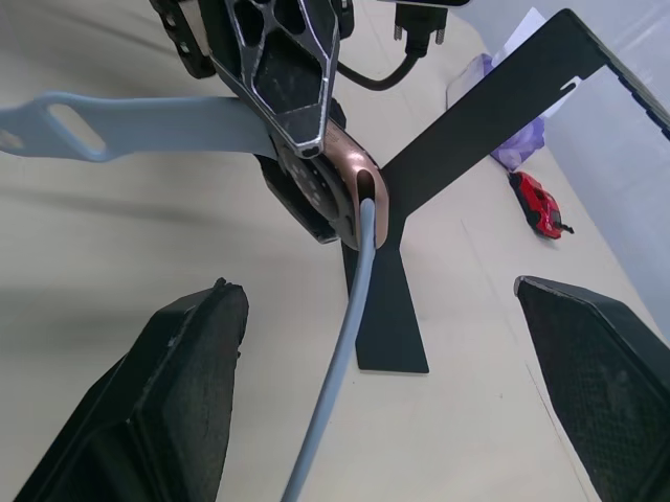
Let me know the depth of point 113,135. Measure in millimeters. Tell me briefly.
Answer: Along the camera's viewing axis, point 113,135 is 110 millimeters out.
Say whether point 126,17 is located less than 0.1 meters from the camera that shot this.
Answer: nope
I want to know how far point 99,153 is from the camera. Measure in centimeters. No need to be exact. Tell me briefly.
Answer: Seen from the camera, point 99,153 lies at a depth of 12 centimeters.
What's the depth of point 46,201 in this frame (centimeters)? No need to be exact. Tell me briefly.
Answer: In camera coordinates, point 46,201 has a depth of 17 centimeters.
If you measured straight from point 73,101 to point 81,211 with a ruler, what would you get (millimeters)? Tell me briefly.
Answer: Point 73,101 and point 81,211 sit about 85 millimeters from each other.
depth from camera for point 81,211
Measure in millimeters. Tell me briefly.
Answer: The z-distance from the camera to point 81,211 is 173 millimeters.
